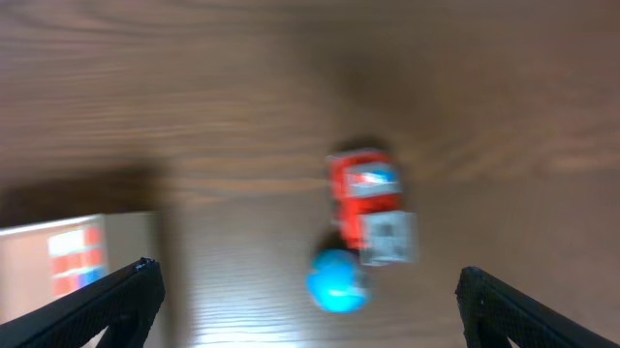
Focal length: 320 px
1. Checking: how far is the surface at (420, 190) from my camera right now? In cm, please. Roughly is fine.
Relative to the camera, the surface at (420, 190) sits at a depth of 35 centimetres.
2. Depth reading at the surface at (324, 118)? In cm, please. Roughly is fine.
The z-distance from the camera to the surface at (324, 118) is 36 centimetres.
3. Depth of the surface at (106, 107) from the viewer? In cm, please. Roughly is fine.
The estimated depth of the surface at (106, 107) from the camera is 36 centimetres.
4. So how far away from us is the surface at (474, 226) in this picture? In cm, please. Roughly is fine.
Seen from the camera, the surface at (474, 226) lies at a depth of 35 centimetres.
5. how far apart the surface at (324, 118) and the surface at (431, 195)
In cm, please. Roughly is fine.
As the crow flies, the surface at (324, 118) to the surface at (431, 195) is 15 centimetres.
6. Distance of the surface at (272, 177) from the lens? In cm, please. Roughly is fine.
The estimated depth of the surface at (272, 177) from the camera is 35 centimetres.
7. At what distance from the camera does the surface at (431, 195) appear? In cm, please. Roughly is fine.
The surface at (431, 195) sits 35 centimetres from the camera.
8. What distance separates the surface at (229, 87) from the camera? In cm, please. Roughly is fine.
The surface at (229, 87) has a depth from the camera of 36 centimetres.
